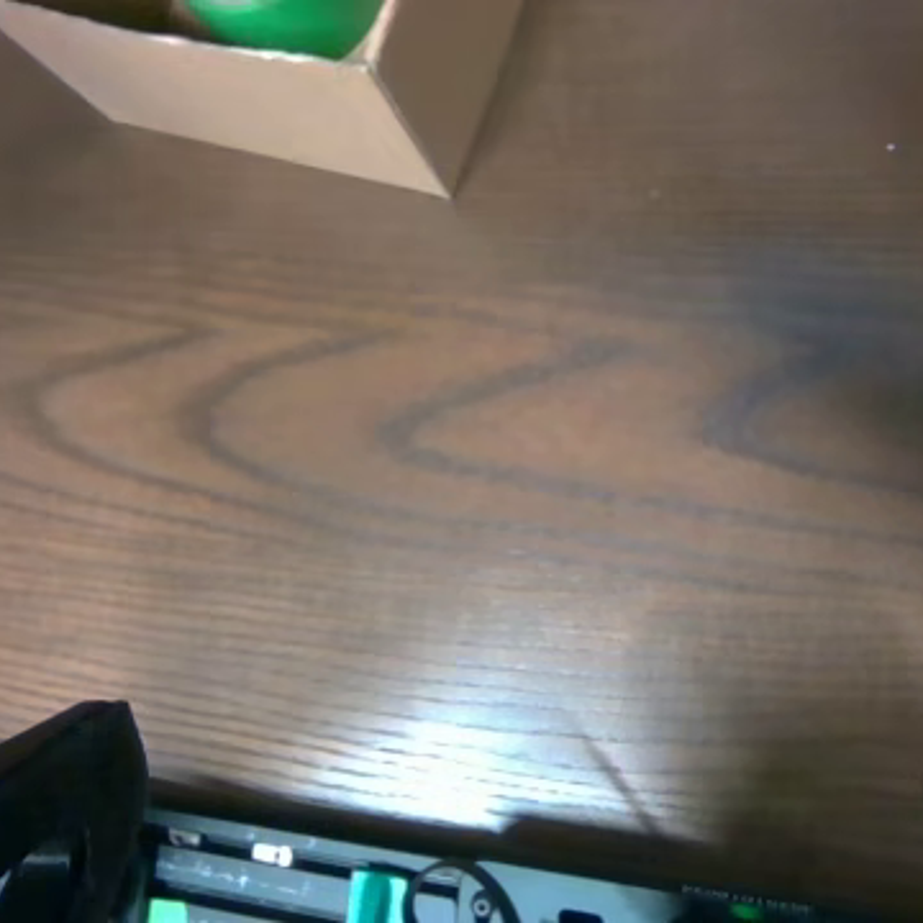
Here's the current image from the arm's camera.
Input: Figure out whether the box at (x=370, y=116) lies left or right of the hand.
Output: Left.
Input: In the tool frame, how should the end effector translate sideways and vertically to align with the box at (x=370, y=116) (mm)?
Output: You'd move 62 mm left and 59 mm up.
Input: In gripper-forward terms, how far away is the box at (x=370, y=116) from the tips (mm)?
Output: 264 mm ahead.
